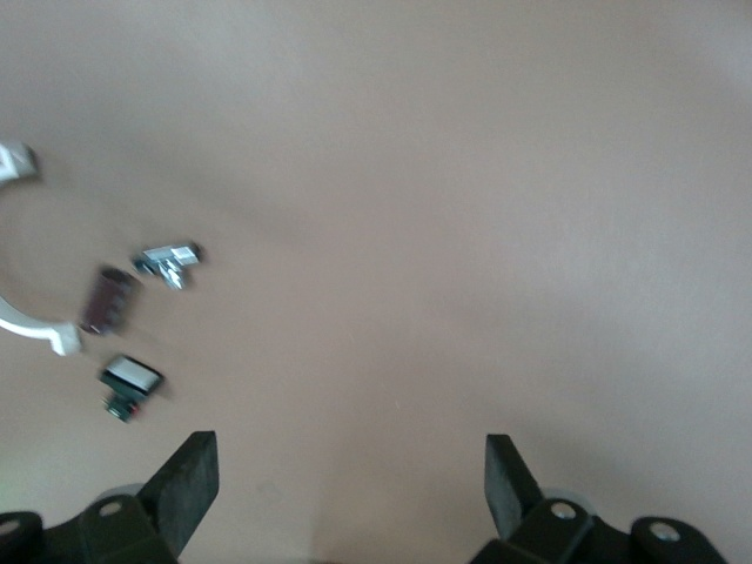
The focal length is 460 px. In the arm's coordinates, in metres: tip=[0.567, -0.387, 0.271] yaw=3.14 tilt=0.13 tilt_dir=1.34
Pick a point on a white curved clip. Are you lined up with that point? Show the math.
White curved clip: pixel (17, 159)
Going straight down, the gripper lands at: (377, 290)
Offset right in the picture: about -0.321 m
Offset up in the picture: about 0.129 m
Picture right, in the arm's axes = (cos(yaw), sin(yaw)) = (cos(3.14), sin(3.14)) = (-1.000, 0.002)
Picture up, in the arm's axes = (-sin(yaw), cos(yaw)) = (-0.002, -1.000)
Move = offset right * picture right + offset up * picture up = -0.321 * (-1.000, 0.002) + 0.129 * (-0.002, -1.000) = (0.321, -0.130) m
New position = tip + move = (0.567, -0.387) + (0.321, -0.130) = (0.888, -0.517) m
Length of the move = sqrt(0.321^2 + (-0.130)^2) = 0.346 m
Lined up (within 0.02 m)? 0.346 >= 0.02, so no
